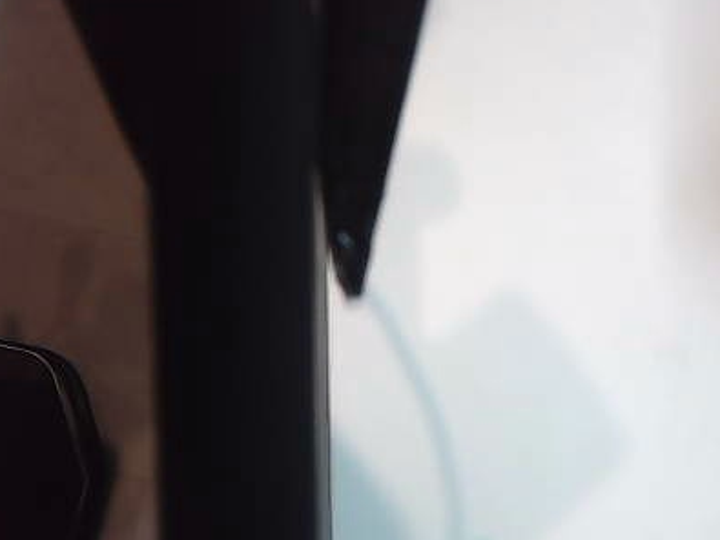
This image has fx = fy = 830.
* **pixel (691, 75) or pixel (682, 446) in front:** Pixel (682, 446)
* **deeper object, pixel (447, 533) vs pixel (624, 145):** Pixel (624, 145)
* **depth to pixel (615, 55):** 373 millimeters
* **pixel (648, 462) observed depth:** 304 millimeters
* **pixel (259, 161) z-depth:** 47 millimeters
* **distance pixel (259, 161) to pixel (615, 55):** 357 millimeters
